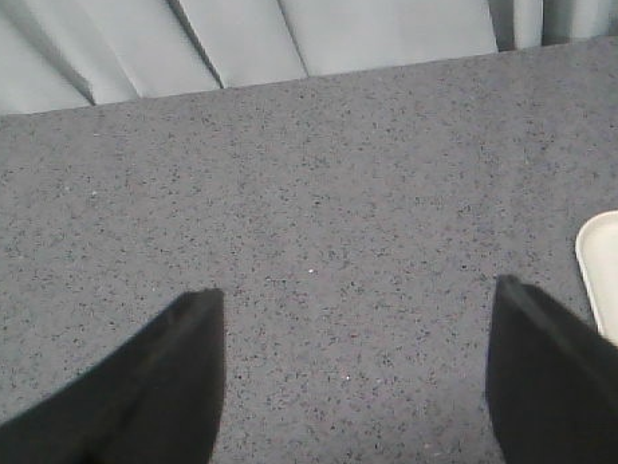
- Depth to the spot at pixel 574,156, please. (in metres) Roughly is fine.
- 0.54 metres.
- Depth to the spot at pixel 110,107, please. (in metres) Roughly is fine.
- 0.69 metres.
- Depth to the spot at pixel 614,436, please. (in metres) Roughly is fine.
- 0.08 metres.
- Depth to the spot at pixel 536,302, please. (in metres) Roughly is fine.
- 0.11 metres.
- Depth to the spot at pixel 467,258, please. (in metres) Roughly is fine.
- 0.51 metres.
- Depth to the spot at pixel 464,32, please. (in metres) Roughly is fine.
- 0.61 metres.
